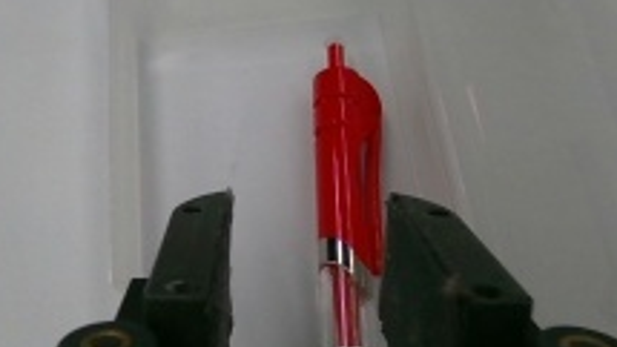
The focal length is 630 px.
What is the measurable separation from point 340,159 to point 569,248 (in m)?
0.057

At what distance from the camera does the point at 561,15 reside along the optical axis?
17.5 cm

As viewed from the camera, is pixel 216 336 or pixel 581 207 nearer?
pixel 216 336

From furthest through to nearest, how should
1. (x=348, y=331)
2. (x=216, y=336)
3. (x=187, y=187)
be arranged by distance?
(x=187, y=187), (x=348, y=331), (x=216, y=336)

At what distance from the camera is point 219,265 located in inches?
3.21

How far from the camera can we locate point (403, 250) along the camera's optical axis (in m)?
0.091

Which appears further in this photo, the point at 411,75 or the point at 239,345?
the point at 411,75

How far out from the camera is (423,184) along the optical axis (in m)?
0.154

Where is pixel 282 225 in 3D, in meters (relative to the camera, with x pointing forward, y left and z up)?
(0.148, 0.006, -0.012)

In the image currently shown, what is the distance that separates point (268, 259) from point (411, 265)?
6.2 centimetres

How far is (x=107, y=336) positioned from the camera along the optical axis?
0.221 ft

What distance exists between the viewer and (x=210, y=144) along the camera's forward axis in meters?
0.156

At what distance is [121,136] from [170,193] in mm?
21

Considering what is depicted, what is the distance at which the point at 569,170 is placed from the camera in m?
0.157

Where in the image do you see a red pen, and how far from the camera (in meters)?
[348, 285], 0.132 meters

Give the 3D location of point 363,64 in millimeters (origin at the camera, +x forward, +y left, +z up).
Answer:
(167, -14, 28)

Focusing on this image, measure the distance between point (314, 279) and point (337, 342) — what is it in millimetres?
19

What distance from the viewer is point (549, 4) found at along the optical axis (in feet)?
0.581
